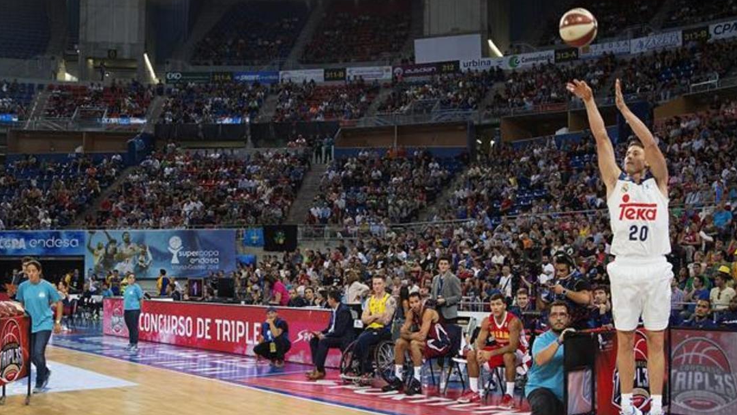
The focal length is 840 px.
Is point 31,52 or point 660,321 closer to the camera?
point 660,321

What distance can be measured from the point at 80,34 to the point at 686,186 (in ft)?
112

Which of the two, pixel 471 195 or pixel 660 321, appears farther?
pixel 471 195

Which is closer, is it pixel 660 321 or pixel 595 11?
pixel 660 321

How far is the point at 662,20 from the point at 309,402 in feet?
102

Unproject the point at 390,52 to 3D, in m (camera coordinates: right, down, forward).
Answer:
(1.18, -8.11, 43.90)

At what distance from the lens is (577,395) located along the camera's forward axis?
6.52 meters

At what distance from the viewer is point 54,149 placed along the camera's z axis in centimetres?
3984

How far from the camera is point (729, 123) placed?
23.2m

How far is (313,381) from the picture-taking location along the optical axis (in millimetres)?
12903

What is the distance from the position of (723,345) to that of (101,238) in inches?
988

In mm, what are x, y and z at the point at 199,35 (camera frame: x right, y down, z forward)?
(-9614, -9789, 47642)

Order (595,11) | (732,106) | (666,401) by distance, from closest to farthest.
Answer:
(666,401), (732,106), (595,11)

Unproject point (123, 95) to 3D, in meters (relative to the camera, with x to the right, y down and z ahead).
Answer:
(-12.20, -5.54, 41.62)

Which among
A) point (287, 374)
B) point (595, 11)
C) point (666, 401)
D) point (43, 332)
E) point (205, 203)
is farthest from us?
point (595, 11)

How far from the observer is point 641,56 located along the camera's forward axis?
33056 millimetres

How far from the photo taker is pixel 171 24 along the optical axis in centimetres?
4688

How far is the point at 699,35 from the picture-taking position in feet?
105

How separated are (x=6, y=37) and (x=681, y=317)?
119 feet

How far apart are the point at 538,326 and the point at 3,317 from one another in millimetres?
6903

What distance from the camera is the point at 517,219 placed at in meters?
23.1

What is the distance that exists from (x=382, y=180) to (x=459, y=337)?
19.8 metres

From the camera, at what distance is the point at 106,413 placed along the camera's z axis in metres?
9.80
